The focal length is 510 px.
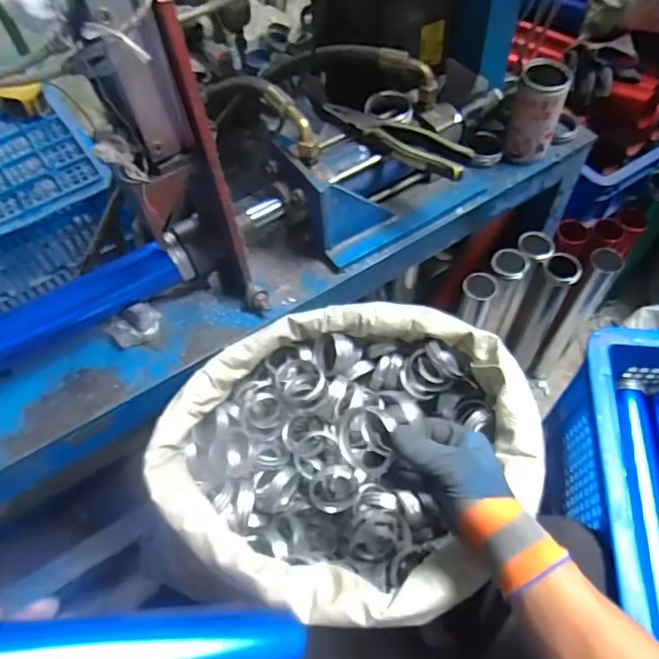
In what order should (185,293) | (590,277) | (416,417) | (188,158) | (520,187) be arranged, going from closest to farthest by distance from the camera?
(416,417), (188,158), (185,293), (520,187), (590,277)

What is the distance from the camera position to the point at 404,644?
30.47 inches

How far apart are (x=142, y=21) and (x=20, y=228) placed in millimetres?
652

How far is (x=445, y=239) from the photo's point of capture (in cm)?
72.8

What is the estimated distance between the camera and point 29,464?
562 millimetres

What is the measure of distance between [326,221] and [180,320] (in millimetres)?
209

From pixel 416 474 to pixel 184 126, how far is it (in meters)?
0.357

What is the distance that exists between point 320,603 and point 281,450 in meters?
0.209

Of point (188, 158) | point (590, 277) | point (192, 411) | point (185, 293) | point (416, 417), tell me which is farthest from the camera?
point (590, 277)

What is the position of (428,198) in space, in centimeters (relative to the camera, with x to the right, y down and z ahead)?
(13.4, -16.9, 70.7)

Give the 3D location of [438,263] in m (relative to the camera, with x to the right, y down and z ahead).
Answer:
(0.232, -0.132, 1.089)

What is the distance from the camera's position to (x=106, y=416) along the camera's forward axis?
1.881ft

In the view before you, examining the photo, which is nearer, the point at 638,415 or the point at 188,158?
the point at 188,158

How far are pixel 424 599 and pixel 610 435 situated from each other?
0.899 ft

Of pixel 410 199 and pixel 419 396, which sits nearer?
pixel 419 396

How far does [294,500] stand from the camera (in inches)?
23.79

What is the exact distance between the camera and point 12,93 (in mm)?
1034

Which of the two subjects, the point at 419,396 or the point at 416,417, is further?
the point at 419,396

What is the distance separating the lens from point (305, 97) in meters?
0.913

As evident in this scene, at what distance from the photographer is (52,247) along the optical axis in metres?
0.972

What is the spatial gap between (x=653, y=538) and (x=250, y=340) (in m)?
0.511

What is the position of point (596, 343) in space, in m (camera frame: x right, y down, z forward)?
(0.312, 0.018, 0.583)

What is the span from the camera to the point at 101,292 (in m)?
0.598
